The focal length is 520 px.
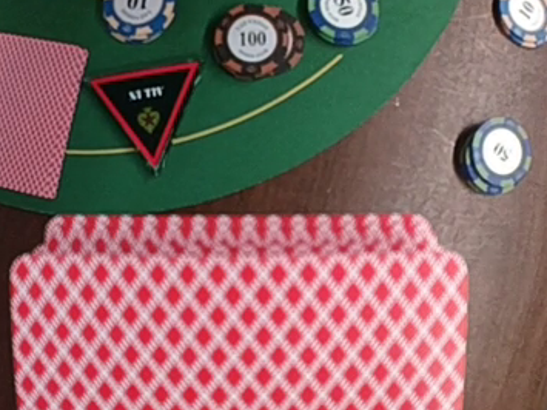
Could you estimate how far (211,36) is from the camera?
0.277 metres

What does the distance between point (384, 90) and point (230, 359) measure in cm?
24.5

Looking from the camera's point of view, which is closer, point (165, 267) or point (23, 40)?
point (165, 267)

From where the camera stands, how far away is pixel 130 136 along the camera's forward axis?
267mm

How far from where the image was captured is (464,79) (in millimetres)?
288

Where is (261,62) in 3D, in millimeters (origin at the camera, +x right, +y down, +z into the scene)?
(-6, -75, 266)

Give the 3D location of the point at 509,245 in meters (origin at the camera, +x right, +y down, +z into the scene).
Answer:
(0.143, 0.025, 0.292)

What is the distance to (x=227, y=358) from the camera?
0.064m

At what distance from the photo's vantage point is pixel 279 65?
0.269 meters

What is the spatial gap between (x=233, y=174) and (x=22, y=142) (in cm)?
12.4

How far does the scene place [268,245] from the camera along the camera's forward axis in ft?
0.233

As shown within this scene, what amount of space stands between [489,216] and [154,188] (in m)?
0.194

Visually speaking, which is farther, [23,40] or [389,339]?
[23,40]

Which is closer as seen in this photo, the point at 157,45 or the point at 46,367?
the point at 46,367

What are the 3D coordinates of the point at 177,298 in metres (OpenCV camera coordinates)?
(-0.012, 0.012, 0.064)

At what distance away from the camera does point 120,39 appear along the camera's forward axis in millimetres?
270

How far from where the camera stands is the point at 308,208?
0.934 ft

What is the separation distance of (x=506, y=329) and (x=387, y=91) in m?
0.161

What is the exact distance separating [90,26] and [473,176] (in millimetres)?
235

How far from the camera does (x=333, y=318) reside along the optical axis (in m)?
0.065

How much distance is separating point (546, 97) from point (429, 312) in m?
0.283
